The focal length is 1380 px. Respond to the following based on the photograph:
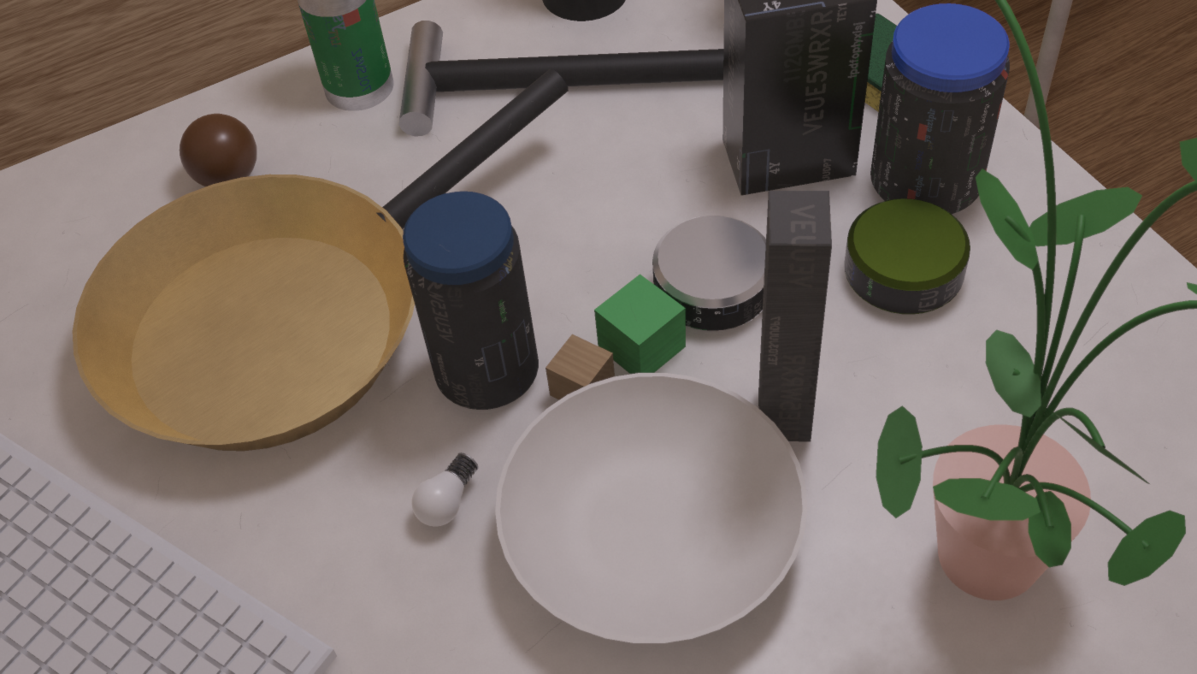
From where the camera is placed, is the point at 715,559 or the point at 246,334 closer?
the point at 715,559

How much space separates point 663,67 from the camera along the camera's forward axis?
1112mm

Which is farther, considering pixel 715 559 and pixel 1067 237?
pixel 715 559

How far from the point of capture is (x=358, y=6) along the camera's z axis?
106.1 cm

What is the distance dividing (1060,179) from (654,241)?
0.310 metres

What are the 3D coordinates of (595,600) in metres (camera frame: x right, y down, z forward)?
(-0.002, 0.160, 0.843)

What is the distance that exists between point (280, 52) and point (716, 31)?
47.7 centimetres

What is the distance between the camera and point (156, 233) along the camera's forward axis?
101.8cm

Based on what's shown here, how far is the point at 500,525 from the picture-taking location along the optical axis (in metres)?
0.845

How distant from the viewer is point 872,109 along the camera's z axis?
3.602ft

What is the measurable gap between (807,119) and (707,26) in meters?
0.211

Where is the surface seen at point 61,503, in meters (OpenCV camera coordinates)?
(-0.351, 0.109, 0.903)

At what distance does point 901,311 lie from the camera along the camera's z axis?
96.5 cm

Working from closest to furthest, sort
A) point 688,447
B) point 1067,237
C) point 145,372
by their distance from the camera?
1. point 1067,237
2. point 688,447
3. point 145,372

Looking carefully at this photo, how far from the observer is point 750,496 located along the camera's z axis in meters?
0.879

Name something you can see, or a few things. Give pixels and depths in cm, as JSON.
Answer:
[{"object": "ball", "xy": [217, 150], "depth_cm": 104.5}, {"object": "cube", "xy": [640, 327], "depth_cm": 92.5}]

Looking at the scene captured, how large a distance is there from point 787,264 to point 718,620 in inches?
8.37

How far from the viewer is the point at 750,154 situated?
1.016 m
